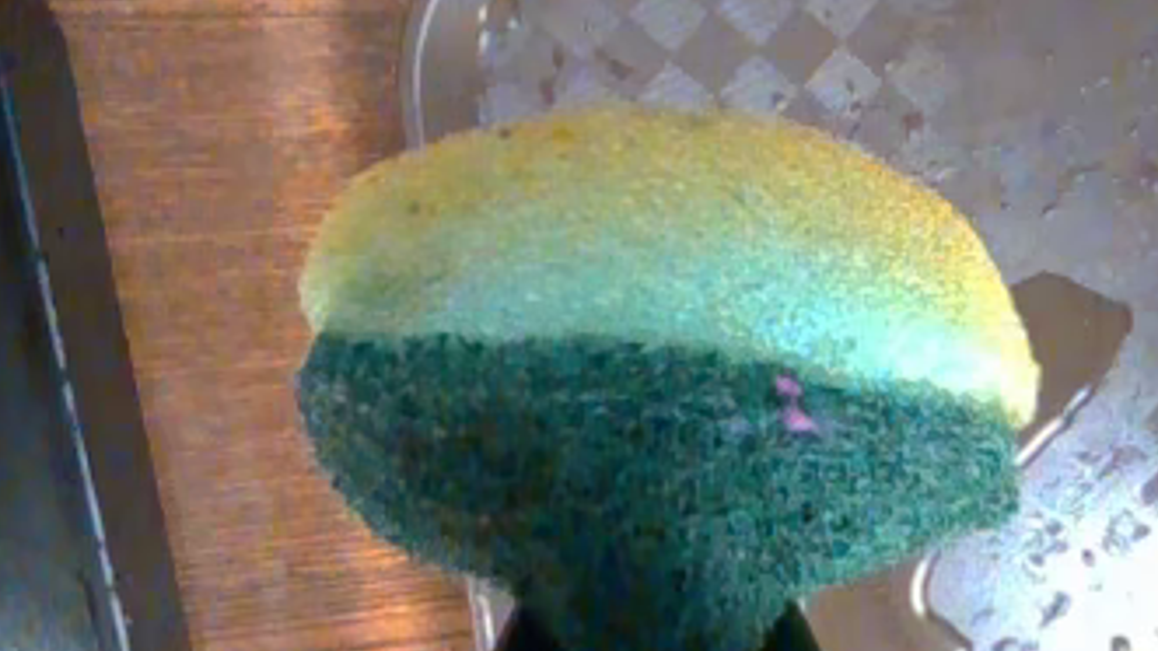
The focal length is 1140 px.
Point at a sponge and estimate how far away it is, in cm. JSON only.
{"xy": [669, 379], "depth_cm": 7.4}
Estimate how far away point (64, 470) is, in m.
0.23
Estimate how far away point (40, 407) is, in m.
0.23
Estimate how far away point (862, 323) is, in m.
0.08
